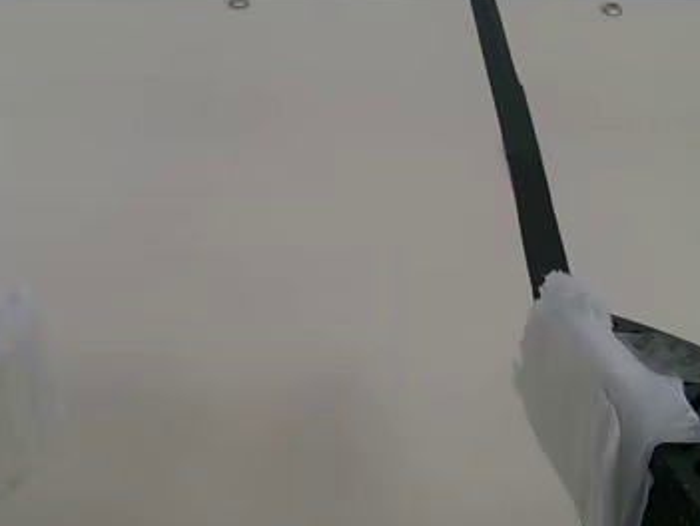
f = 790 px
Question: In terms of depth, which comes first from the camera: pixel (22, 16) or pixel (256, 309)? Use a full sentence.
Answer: Of pixel (22, 16) and pixel (256, 309), the lower depth value goes to pixel (256, 309).

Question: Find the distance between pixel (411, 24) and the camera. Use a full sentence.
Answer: The camera sees pixel (411, 24) at a depth of 53.6 centimetres.

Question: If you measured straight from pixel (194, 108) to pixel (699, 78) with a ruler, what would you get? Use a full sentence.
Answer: The distance of pixel (194, 108) from pixel (699, 78) is about 31.3 centimetres.

